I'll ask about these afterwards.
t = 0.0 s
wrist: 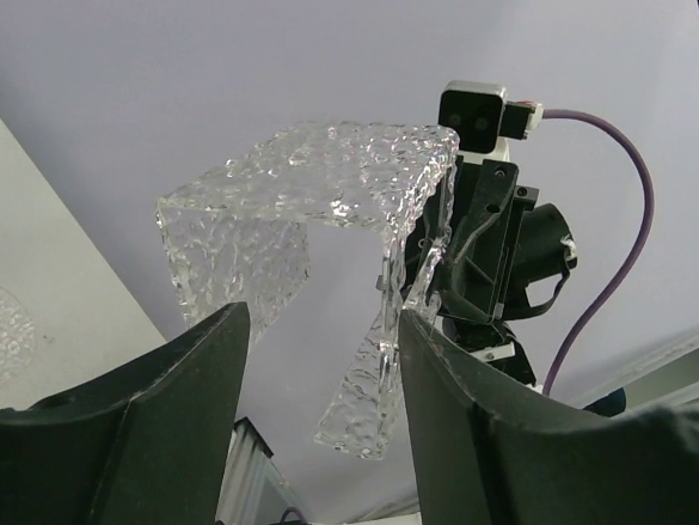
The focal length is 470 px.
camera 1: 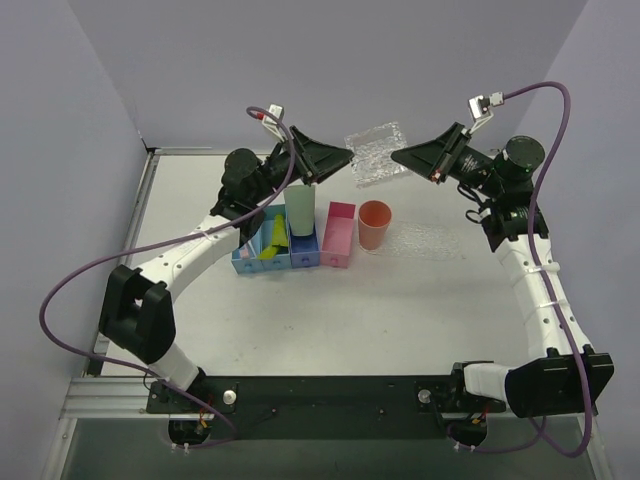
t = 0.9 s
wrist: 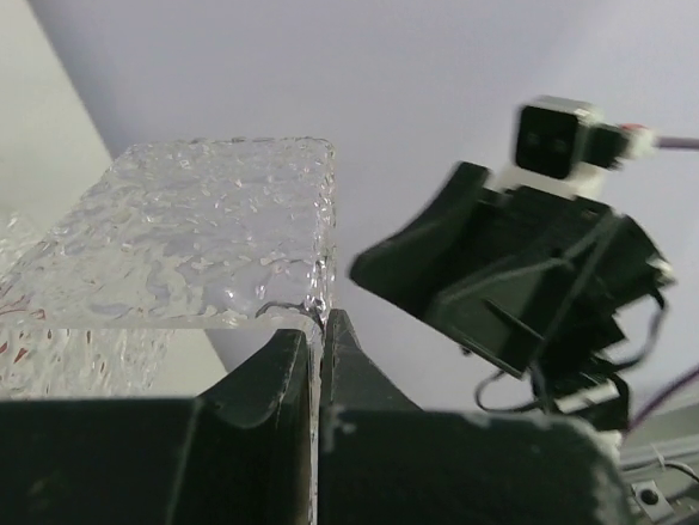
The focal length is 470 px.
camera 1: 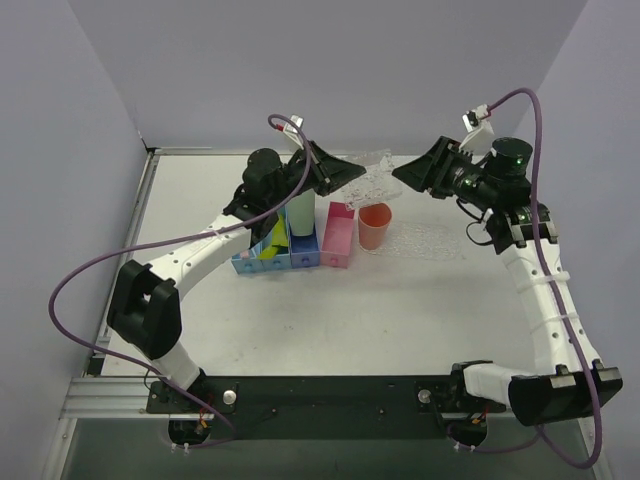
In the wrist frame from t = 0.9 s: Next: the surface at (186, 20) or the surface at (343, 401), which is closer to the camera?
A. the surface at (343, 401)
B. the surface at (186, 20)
A
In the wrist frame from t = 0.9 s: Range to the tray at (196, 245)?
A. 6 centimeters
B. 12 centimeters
B
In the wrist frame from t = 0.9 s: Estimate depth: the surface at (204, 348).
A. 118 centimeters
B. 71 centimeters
B
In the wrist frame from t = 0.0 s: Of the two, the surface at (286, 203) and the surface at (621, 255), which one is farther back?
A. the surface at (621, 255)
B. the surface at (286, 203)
A
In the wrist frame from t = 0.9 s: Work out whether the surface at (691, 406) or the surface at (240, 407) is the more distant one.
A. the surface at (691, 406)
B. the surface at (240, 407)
A
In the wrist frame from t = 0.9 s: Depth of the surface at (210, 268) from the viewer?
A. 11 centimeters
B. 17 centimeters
A
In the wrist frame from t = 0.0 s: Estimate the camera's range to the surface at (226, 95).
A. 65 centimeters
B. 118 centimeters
A
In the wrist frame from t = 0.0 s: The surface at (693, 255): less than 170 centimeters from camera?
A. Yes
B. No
A
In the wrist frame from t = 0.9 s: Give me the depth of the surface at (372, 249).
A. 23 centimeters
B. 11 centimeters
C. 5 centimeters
A
